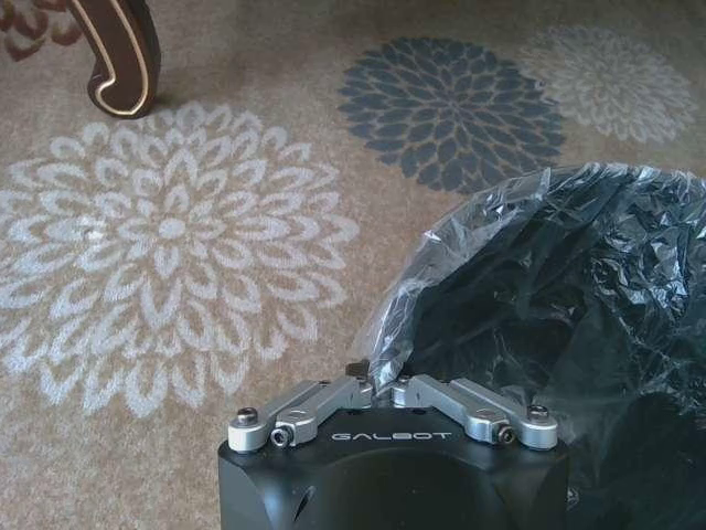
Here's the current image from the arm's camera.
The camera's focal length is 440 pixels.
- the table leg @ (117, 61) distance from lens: 53.7 centimeters
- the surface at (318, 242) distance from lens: 54.7 centimeters
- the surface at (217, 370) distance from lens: 45.4 centimeters
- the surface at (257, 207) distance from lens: 56.1 centimeters
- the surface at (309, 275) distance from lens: 52.2 centimeters
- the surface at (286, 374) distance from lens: 46.0 centimeters
